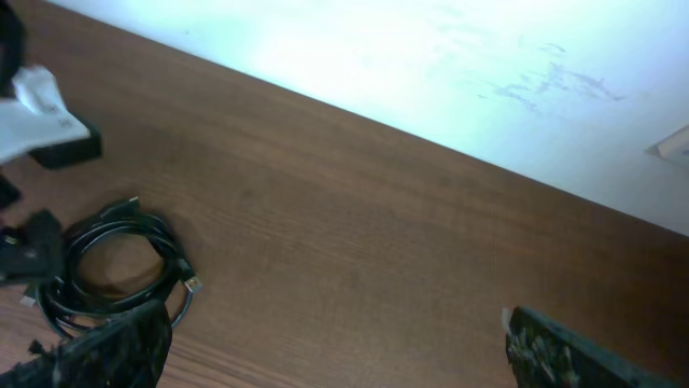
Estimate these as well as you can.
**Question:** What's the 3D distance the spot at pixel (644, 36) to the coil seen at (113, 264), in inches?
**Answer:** Roughly 24.6 in

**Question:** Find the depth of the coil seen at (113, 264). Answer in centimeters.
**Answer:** Roughly 38.1 cm

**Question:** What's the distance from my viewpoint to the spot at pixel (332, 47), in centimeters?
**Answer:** Roughly 48.1 cm

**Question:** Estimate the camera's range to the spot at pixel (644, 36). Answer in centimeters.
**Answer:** Roughly 37.1 cm

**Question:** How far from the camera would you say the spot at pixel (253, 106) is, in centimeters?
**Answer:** Roughly 52.9 cm

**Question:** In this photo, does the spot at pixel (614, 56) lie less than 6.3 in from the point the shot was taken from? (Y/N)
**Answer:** N

